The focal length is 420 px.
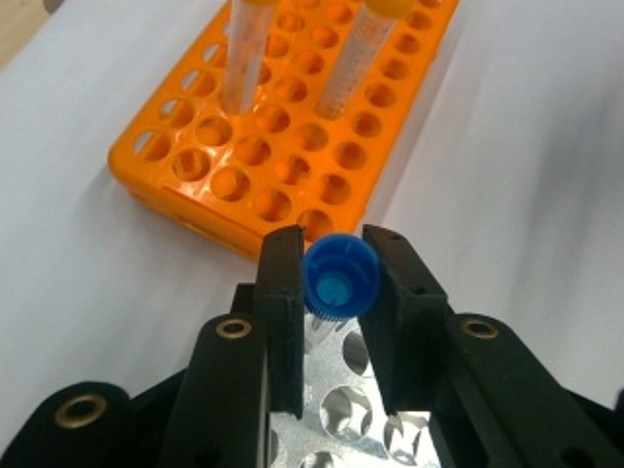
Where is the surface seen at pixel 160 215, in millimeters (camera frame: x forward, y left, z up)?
(243, 88, 11)

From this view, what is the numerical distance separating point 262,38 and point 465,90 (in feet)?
0.628

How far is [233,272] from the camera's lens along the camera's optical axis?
23.7cm

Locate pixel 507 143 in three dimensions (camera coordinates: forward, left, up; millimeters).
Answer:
(300, -136, 63)

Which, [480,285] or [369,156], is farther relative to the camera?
[480,285]

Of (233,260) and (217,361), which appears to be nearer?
(217,361)

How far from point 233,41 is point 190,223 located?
9.6 cm

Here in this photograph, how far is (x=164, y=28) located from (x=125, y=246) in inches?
6.43

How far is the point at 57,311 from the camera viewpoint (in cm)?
21.6

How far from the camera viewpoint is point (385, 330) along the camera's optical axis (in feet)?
0.273

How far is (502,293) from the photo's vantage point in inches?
10.20

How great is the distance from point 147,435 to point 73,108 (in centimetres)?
25.9

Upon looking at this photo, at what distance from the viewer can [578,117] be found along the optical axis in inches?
12.54

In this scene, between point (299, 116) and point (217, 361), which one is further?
point (299, 116)

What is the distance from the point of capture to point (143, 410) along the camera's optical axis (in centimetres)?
6.3

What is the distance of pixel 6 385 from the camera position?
7.87 inches

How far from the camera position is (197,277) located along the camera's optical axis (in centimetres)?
23.3
